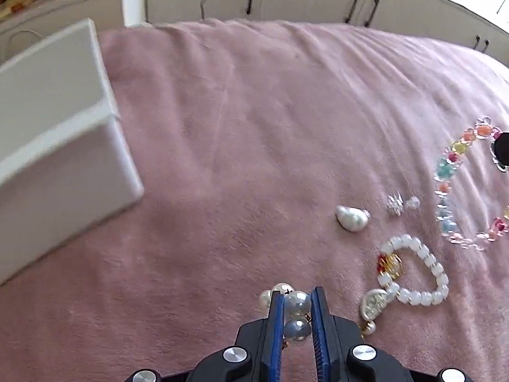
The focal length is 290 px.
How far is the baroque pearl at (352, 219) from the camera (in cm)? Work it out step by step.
True span ~ 2.7 cm
Edge pixels: (335, 216), (367, 223)
Apparent span = sqrt((367 - 335)**2 + (223 - 216)**2) = 33 px
Distance = focal length * true span / apparent span = 290 * 2.7 / 33 = 23.7 cm
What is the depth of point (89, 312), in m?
0.158
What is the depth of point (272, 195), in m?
0.230
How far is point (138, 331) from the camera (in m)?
0.161
